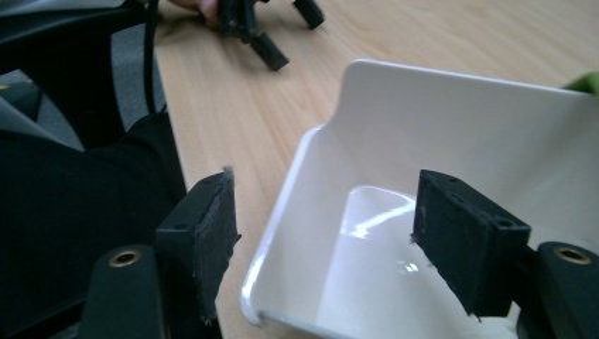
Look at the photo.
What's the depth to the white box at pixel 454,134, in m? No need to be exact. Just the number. 0.20
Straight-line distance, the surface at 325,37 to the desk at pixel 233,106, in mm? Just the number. 161
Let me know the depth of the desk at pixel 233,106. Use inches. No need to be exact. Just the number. 12
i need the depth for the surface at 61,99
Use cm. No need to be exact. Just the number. 40
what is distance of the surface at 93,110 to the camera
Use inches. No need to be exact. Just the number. 17
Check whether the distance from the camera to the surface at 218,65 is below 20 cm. no
